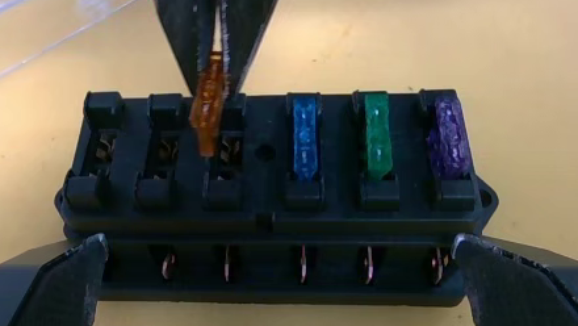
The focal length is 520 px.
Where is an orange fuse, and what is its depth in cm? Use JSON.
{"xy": [206, 112], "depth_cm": 11.0}
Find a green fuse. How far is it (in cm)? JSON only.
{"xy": [378, 142], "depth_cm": 11.7}
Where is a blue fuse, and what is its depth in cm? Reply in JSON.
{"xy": [305, 133], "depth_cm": 12.1}
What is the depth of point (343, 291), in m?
0.127
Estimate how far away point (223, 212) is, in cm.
11.8
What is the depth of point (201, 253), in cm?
12.5
